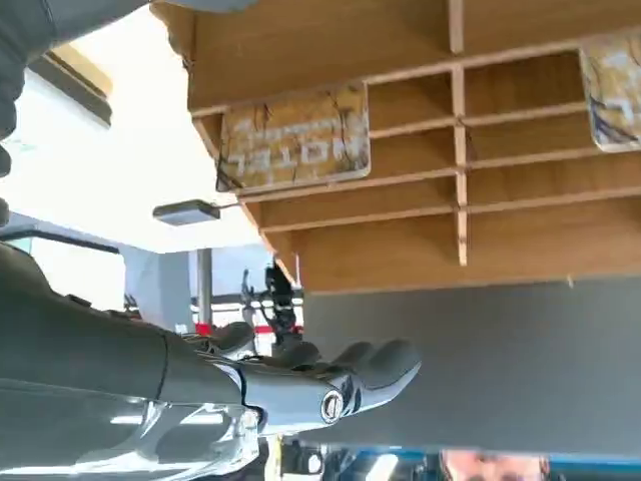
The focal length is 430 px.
(1) What depth does the camera see the surface at 401,89 at in m? Round it.
Solution: 0.17 metres
(2) Estimate the distance from the camera to the surface at 432,207. Answer in m. Round it.
Solution: 0.21 metres
(3) Find the difference in distance from the camera, the surface at 595,449 versus the rack at 518,242. Answer in m. Round it.
Solution: 0.04 metres
